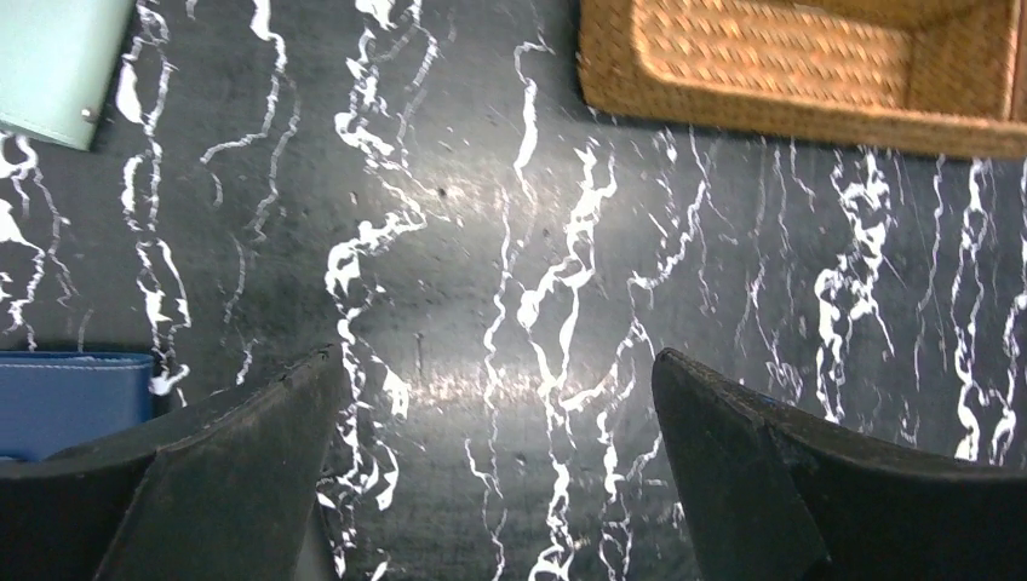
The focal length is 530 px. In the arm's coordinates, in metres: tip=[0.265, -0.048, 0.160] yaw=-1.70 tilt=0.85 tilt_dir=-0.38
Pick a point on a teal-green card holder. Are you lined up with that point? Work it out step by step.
Teal-green card holder: pixel (46, 58)
Spot straight below the gripper: (426, 312)
Error right in the picture ≈ -0.164 m
Error up in the picture ≈ 0.114 m
Picture right, in the arm's axes = (cos(yaw), sin(yaw)) = (cos(-1.70), sin(-1.70)) = (-0.129, -0.992)
Picture up, in the arm's axes = (-sin(yaw), cos(yaw)) = (0.992, -0.129)
Move = error right · picture right + error up · picture up = -0.164 · (-0.129, -0.992) + 0.114 · (0.992, -0.129) = (0.134, 0.148) m
Target = tip + move = (0.265, -0.048) + (0.134, 0.148) = (0.399, 0.100) m
Distance to move = √(0.134² + 0.148²) = 0.200 m
Lined up (within 0.02 m)? 0.200 ≥ 0.02, so no
